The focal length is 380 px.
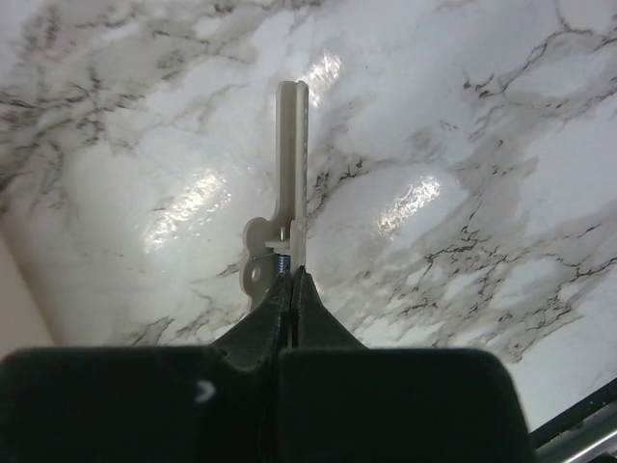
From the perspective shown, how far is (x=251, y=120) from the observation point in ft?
0.64

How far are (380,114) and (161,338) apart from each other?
17.7cm

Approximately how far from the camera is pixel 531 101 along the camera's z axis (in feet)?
0.63

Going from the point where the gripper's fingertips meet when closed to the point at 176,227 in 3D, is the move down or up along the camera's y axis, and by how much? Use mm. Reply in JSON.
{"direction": "up", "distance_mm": 23}

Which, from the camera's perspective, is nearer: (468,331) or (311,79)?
(311,79)

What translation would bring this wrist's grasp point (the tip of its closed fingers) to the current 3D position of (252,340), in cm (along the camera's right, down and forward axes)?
(-0.7, 0.4, -6.5)

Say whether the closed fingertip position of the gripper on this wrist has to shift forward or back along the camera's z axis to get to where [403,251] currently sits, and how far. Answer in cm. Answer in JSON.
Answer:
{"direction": "forward", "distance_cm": 6.1}

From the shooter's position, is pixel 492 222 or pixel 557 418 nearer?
pixel 492 222

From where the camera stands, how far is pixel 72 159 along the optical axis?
7.80 inches

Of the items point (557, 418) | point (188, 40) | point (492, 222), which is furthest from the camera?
point (557, 418)

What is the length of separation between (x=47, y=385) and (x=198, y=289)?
0.622ft

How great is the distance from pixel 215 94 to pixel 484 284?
7.07 inches

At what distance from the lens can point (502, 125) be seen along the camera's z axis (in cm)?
19.4

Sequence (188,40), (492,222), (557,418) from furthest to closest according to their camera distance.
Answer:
(557,418) > (492,222) > (188,40)

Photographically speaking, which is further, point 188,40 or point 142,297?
point 142,297

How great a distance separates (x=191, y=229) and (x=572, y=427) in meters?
0.27

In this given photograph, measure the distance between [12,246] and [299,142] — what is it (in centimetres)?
17.5

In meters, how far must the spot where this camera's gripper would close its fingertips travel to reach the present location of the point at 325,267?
0.07

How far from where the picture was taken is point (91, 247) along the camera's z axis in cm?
21.0

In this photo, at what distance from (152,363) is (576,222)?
0.777 feet

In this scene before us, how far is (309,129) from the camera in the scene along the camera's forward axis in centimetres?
19.5

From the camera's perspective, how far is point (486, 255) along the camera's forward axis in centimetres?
21.1

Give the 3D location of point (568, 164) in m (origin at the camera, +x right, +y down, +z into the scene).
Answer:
(0.137, -0.037, 0.199)

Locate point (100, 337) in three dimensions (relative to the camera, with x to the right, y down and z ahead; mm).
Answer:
(-125, 62, 223)

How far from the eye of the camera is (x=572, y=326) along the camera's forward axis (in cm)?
22.2

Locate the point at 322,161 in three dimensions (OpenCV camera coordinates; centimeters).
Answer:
(0.6, -3.8, 19.9)

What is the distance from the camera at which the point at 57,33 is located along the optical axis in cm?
18.4
